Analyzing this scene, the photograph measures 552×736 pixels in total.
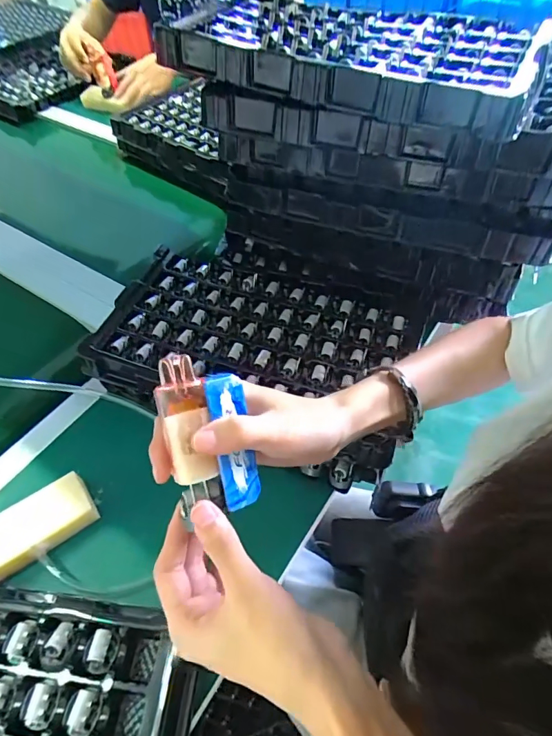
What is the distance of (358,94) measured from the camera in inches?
14.61

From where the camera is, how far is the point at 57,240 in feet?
5.361

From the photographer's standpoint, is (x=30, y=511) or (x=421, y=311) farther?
(x=421, y=311)

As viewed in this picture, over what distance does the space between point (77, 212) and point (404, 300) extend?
4.375 ft

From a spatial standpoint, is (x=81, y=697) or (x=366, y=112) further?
(x=366, y=112)

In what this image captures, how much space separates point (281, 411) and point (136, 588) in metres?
0.256

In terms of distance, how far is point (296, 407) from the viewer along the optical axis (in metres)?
0.285

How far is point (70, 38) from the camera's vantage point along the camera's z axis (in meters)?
0.902

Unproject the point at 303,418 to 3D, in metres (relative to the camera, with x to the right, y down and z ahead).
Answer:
(0.018, 0.032, 0.276)

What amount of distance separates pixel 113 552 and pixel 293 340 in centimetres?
28.9

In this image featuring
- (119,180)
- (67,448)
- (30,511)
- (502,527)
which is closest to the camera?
(502,527)

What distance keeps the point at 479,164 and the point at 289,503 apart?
0.354 m

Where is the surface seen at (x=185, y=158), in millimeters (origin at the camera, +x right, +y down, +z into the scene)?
(-160, -373, 778)

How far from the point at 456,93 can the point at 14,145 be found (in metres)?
1.111

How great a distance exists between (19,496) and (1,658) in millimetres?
167

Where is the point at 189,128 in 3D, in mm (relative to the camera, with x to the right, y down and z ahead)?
(-165, -455, 830)

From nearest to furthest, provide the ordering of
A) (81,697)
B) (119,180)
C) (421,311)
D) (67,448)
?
(81,697)
(67,448)
(421,311)
(119,180)

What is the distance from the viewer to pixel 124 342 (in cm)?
49.5

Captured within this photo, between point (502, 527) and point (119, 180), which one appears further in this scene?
point (119, 180)

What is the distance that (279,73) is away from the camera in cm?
40.1

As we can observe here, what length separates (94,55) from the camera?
0.913 m

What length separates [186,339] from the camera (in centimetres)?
50.2

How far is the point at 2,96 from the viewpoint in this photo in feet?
3.284
